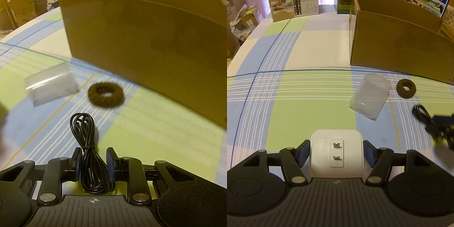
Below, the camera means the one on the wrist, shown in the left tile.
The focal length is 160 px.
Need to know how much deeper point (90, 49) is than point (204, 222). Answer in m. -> 0.202 meters farther.
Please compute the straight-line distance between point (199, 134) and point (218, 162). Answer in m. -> Somewhere around 0.046 meters.
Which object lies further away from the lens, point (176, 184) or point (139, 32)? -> That would be point (139, 32).
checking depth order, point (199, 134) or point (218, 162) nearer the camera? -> It looks like point (218, 162) is nearer.
